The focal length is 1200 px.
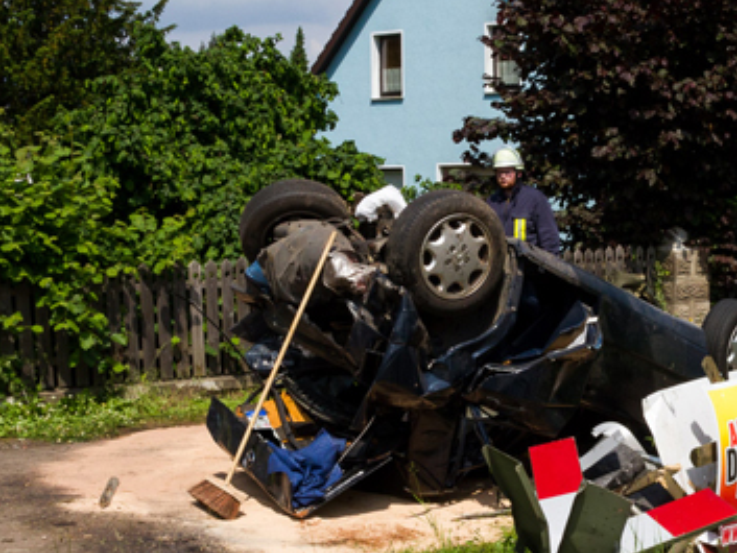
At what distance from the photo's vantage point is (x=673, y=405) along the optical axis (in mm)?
4685

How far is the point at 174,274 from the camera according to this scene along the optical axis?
33.0ft

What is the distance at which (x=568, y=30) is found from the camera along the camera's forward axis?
37.7 ft

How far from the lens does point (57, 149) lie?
9.57 metres

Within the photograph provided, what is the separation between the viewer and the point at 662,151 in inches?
460

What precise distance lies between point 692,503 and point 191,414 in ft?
19.2

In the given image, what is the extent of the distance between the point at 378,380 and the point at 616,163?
674 cm

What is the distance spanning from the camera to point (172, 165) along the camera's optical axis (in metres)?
11.0

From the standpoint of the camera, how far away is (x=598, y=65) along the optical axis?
1147 centimetres

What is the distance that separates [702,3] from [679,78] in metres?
0.74

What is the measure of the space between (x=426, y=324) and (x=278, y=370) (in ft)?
3.48

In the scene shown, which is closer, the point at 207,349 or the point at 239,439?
the point at 239,439

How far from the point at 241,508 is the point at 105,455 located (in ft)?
6.04

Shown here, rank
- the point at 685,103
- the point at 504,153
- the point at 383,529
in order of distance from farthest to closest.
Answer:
the point at 685,103
the point at 504,153
the point at 383,529

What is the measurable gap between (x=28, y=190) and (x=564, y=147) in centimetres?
543

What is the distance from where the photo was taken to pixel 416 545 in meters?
5.85

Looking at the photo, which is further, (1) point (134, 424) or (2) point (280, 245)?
(1) point (134, 424)

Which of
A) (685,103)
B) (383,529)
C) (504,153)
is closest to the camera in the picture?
(383,529)

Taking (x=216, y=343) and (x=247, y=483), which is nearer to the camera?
(x=247, y=483)

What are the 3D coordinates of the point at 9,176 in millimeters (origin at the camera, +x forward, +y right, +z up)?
(9217, -2554, 708)

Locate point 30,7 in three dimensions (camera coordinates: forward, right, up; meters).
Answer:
(35.49, -9.18, 7.38)

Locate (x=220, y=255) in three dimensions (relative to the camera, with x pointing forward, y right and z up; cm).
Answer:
(1085, -127, 17)

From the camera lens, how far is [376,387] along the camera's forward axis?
6008 millimetres
